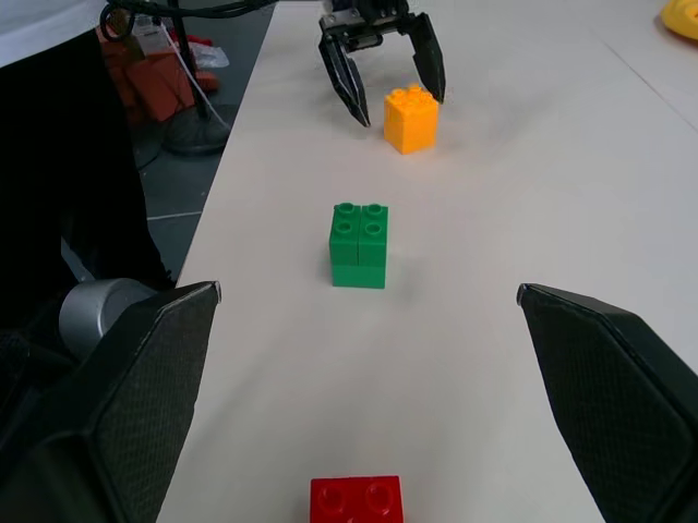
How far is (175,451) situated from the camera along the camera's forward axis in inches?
2.95

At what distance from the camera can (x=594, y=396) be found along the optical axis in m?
0.072

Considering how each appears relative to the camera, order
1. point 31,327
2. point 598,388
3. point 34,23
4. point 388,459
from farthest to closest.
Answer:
1. point 34,23
2. point 31,327
3. point 388,459
4. point 598,388

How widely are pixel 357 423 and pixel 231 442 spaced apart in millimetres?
56

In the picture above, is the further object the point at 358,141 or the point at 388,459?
the point at 358,141

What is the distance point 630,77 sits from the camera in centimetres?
42.1

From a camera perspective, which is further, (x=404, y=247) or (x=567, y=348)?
(x=404, y=247)

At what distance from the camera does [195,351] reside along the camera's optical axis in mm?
86

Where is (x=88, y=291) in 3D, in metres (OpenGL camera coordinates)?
(-0.222, -0.027, -0.373)

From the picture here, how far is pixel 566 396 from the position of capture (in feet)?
0.266

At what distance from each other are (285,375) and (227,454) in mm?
44

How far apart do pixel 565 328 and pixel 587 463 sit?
0.024 metres

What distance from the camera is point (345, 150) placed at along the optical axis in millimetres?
345

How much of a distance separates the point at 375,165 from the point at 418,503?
9.23 inches

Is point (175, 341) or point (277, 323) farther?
point (277, 323)

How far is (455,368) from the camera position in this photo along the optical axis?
210 millimetres

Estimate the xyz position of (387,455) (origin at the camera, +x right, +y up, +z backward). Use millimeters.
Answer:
(18, -83, -182)

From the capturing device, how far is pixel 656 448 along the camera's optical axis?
2.32 inches

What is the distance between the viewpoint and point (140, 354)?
64 mm

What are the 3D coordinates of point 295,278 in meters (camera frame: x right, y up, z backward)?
(-0.029, -0.011, -0.255)

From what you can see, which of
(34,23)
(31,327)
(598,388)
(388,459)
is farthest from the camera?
(34,23)

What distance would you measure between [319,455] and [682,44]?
0.572m

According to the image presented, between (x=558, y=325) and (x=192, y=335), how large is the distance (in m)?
0.071
